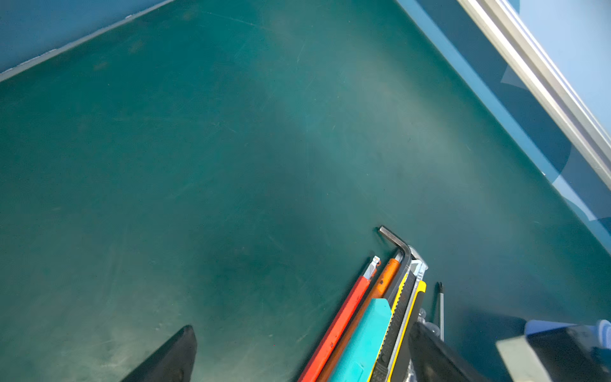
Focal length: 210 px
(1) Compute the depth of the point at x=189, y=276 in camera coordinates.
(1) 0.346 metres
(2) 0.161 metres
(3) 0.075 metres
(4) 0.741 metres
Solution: 2
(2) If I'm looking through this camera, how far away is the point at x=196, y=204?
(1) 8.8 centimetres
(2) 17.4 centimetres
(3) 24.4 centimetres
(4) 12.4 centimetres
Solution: 2
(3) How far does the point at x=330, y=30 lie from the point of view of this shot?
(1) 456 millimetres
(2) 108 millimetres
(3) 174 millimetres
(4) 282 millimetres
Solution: 4
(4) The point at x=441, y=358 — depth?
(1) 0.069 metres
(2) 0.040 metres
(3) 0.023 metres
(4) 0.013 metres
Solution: 1
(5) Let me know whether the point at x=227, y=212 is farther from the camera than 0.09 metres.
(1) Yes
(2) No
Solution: 1
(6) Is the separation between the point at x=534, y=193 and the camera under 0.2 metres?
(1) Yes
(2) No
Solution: 2
